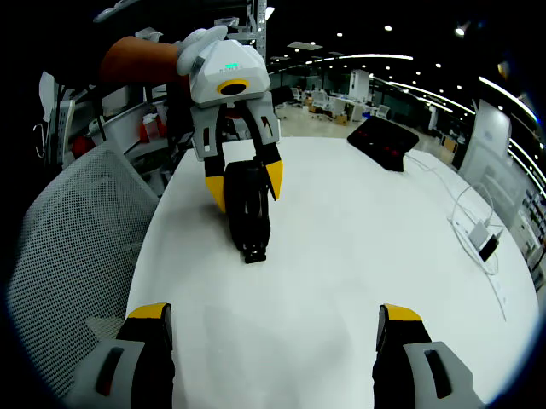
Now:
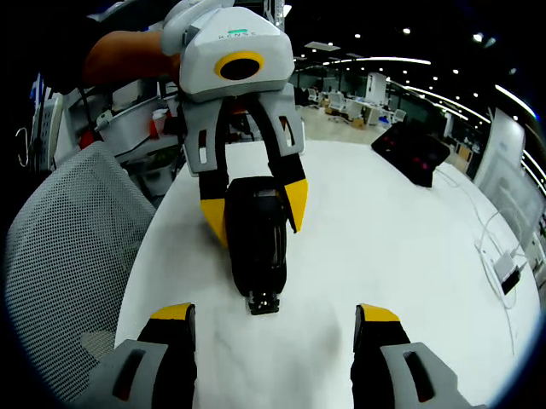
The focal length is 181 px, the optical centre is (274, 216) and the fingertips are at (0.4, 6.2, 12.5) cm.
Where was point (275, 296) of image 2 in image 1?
[262, 246]
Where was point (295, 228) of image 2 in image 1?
[275, 197]
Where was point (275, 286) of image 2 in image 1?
[262, 238]
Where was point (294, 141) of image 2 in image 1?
[272, 133]
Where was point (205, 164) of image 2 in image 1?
[208, 152]
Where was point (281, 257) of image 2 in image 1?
[264, 214]
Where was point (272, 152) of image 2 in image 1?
[257, 143]
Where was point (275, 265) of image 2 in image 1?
[261, 217]
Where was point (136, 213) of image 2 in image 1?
[141, 203]
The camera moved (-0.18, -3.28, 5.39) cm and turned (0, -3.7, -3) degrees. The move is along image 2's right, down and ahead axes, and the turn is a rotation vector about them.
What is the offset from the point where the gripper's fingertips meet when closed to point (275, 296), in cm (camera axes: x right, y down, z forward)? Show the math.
In image 1: (262, 246)
Lens distortion: too large to triangulate
Estimated depth ≈ 14.4 cm
Right of the camera ≈ 0.1 cm
Down from the camera ≈ 6.9 cm
Offset = (right, down, depth) - fingertips = (0.1, 6.9, 14.4) - (0.4, 6.2, 12.5) = (-0.3, 0.7, 1.9) cm
Would closing now pinch that exact spot? no
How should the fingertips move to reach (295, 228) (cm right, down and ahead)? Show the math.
In image 1: (275, 197)
Lens distortion: small
Without the rotation = (275, 197) rotated by (0, 3.7, 3) degrees = (288, 197)
Disparity in y = 197 - 228 = -31 px
Pixels from centre = 197 - 216 = -19 px
Depth = (focal length * move down - pixels from centre * move ahead) / disparity = (181 * (-3.28) - (-19) * 5.39) / (-31) = (-593.68 - (-102.41)) / (-31) = -491.27 / (-31) = 15.8 cm
Right of the camera = (x - centre x) * depth / focal length = (295 - 274) * 15.8 / 181 = 1.8 cm
Down from the camera = (y - centre y) * depth / focal length = (228 - 216) * 15.8 / 181 = 1.0 cm
Offset = (right, down, depth) - fingertips = (1.8, 1.0, 15.8) - (0.4, 6.2, 12.5) = (1.4, -5.2, 3.3) cm
Would closing now pinch that exact spot? no
